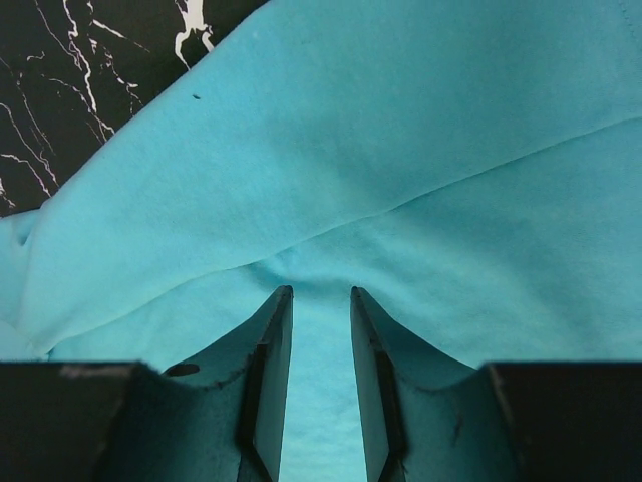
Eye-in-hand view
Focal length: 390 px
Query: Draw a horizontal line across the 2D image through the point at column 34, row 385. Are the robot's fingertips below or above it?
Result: Above.
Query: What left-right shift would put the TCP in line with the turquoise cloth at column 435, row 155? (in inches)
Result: Right 1.8in.
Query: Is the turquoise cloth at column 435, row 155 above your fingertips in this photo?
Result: Yes.
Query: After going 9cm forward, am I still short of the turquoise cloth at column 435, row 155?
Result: No.
